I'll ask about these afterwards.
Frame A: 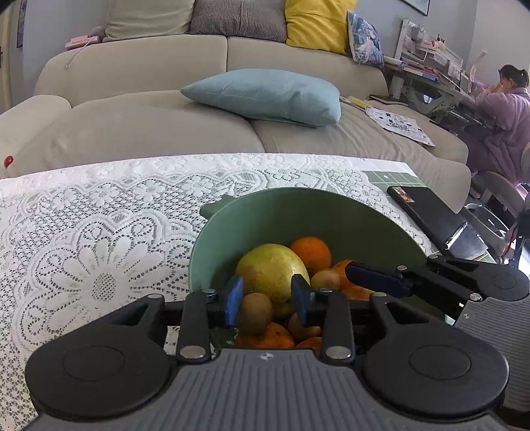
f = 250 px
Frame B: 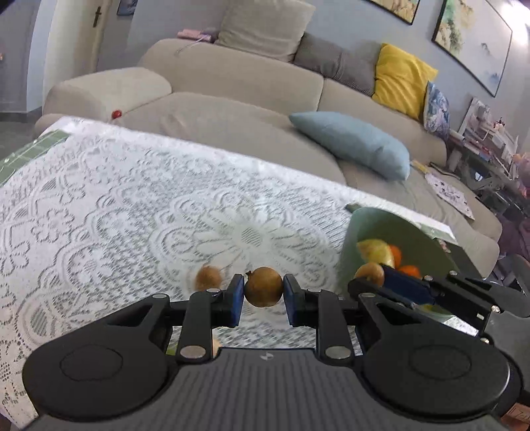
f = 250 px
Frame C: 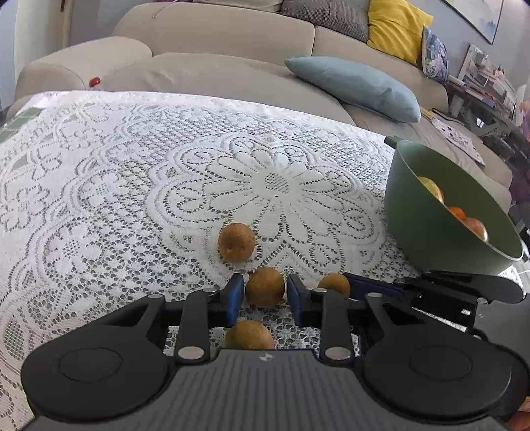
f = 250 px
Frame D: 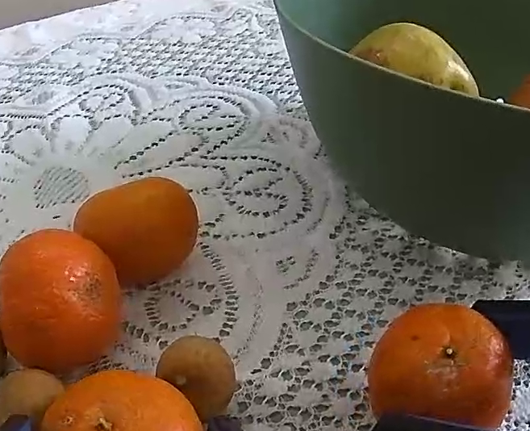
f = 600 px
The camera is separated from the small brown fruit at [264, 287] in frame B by 14 cm.
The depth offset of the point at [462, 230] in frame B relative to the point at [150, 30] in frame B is -26 cm.
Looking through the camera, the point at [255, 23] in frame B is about 98 cm away.
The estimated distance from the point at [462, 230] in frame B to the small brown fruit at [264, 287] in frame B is 101 cm.
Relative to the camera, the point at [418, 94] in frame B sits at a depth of 116 cm.
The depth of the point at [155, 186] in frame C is 22 cm.
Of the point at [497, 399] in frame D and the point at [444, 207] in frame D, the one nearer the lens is the point at [497, 399] in frame D.
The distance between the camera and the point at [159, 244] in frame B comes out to 27 cm.
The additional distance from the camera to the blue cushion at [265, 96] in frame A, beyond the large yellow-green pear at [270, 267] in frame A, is 41 cm.
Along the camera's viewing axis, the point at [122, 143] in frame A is 45 cm out.
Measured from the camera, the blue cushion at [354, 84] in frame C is 64 cm away.
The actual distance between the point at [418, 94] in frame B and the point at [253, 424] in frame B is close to 168 cm.
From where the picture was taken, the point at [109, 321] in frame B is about 7 cm away.
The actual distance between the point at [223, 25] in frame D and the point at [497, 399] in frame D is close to 35 cm.
